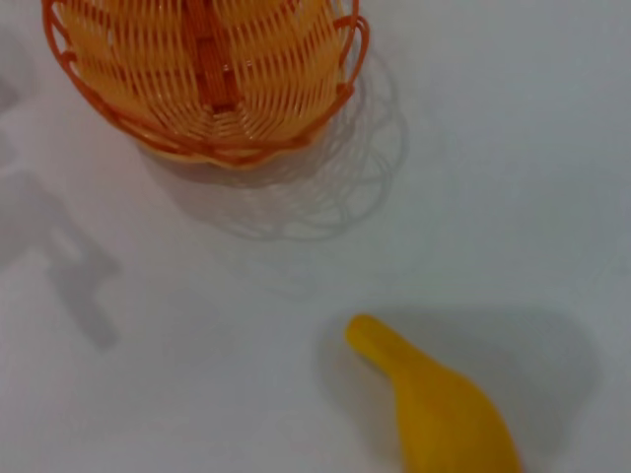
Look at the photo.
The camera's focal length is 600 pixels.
what is distance of the point at (11, 249) to the camera
(in inches) Roughly 8.8 inches.
I need to know which is nearer the camera, the point at (110, 187) or the point at (171, 390). The point at (171, 390).
What is the true 3D distance from the point at (76, 160) to the point at (11, 249), in inches? Roughly 1.7 inches.
Quick one: depth of the point at (311, 288), in inches? Roughly 8.8 inches.
checking depth order, the point at (143, 421) or the point at (76, 160) nearer the camera? The point at (143, 421).
Compute the depth of the point at (344, 208) in camera coordinates. (in inches) Roughly 9.5 inches.
what is distance between the point at (110, 187) and the point at (344, 208)
(in inches) Roughly 3.7 inches.
